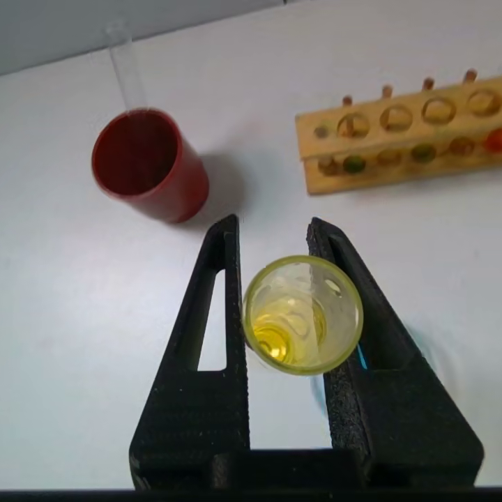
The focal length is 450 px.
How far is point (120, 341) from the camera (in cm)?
43.2
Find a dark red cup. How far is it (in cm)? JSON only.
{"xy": [148, 171], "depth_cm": 44.7}
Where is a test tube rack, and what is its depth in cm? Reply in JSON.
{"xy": [455, 130], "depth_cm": 31.3}
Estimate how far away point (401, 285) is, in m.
0.380
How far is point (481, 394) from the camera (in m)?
0.343
